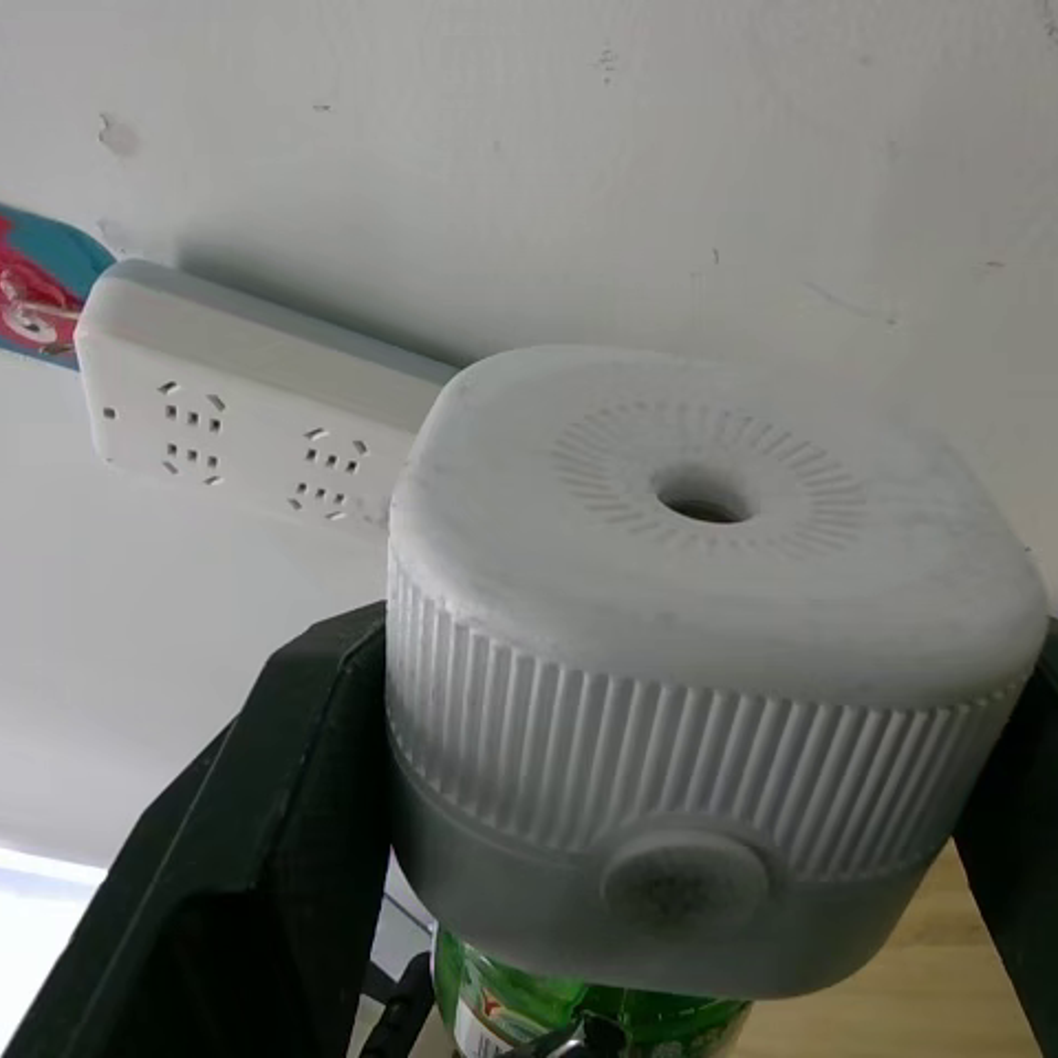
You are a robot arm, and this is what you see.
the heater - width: 2.0 in
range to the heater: 2.4 in
